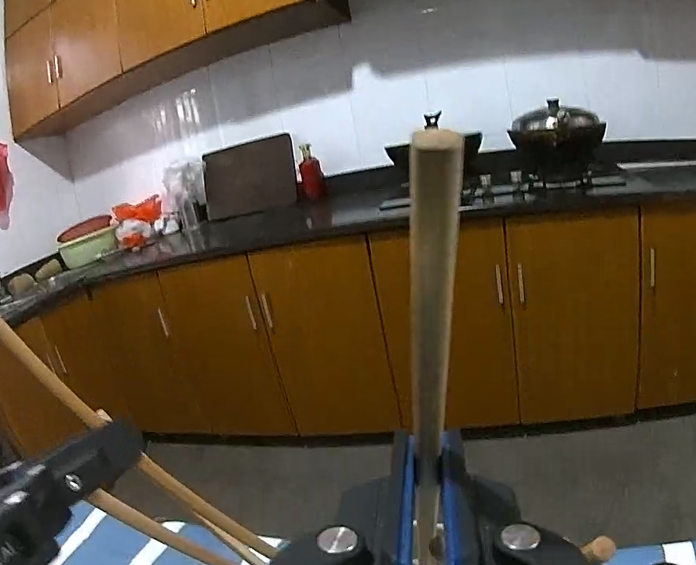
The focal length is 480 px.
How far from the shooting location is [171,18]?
150.6cm

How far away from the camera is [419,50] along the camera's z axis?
1.675 metres

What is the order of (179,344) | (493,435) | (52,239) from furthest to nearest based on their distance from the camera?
1. (52,239)
2. (179,344)
3. (493,435)

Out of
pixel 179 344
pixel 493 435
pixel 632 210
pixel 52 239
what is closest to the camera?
pixel 632 210

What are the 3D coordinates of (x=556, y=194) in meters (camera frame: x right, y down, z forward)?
(0.562, -0.252, 1.221)

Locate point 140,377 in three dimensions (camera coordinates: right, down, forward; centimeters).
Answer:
(-84.1, 35.3, 177.6)

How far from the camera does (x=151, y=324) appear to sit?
1.666m

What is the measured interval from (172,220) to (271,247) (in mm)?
879

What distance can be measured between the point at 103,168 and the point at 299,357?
1556 millimetres

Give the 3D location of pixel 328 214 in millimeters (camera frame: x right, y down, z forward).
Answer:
(-66, -219, 1554)

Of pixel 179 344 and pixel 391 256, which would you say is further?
pixel 179 344

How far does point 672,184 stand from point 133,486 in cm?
214.2

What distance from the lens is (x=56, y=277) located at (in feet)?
6.378

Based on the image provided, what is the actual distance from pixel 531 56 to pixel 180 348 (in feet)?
5.449

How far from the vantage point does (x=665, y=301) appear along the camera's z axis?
117.0 centimetres

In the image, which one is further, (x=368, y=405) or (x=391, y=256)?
(x=368, y=405)

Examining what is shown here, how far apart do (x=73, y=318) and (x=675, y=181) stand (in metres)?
2.108

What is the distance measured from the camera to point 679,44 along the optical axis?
4.465 feet

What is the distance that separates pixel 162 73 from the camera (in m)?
1.820

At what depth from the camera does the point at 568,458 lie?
1.277 m

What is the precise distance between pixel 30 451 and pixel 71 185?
152.7cm

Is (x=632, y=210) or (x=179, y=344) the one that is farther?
(x=179, y=344)

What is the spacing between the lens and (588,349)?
1286 mm
